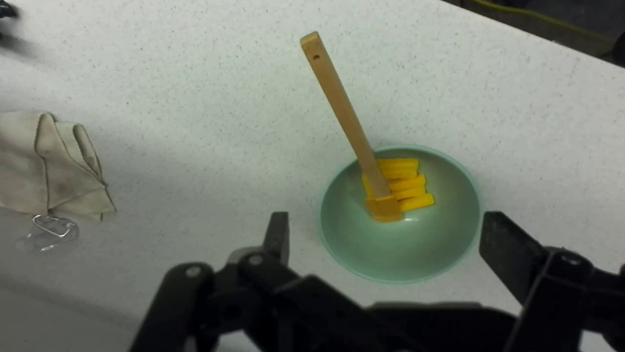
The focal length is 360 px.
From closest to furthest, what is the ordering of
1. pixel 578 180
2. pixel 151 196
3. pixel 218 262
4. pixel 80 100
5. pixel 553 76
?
1. pixel 553 76
2. pixel 578 180
3. pixel 80 100
4. pixel 151 196
5. pixel 218 262

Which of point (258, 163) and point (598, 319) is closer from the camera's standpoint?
point (598, 319)

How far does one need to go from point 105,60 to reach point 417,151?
36.7 centimetres

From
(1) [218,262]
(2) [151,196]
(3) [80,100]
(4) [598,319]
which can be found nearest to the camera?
(4) [598,319]

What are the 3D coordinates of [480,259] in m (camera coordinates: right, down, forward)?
(0.218, 0.109, 0.469)

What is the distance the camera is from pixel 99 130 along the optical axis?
0.457 m

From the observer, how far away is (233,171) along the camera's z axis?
0.459 metres

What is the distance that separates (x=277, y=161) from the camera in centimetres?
44.5

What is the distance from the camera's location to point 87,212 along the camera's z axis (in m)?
0.509

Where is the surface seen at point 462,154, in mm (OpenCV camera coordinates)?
(170, -24, 408)

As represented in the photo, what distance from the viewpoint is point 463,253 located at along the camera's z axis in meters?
0.359

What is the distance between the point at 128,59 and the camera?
41.4 cm

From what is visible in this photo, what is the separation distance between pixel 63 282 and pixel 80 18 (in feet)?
1.375

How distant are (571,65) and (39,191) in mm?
662

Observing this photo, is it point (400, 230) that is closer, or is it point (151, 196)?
point (400, 230)

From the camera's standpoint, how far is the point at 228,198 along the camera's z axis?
0.477m

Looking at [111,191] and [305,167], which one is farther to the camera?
[111,191]

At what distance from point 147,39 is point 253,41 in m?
0.121

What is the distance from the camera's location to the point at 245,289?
0.111m

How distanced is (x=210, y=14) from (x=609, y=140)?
0.447 m

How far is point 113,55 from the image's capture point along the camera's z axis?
41.4 centimetres

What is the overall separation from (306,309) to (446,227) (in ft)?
1.139

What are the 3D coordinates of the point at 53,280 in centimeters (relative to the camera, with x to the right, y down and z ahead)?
(-42.3, 17.0, 58.3)
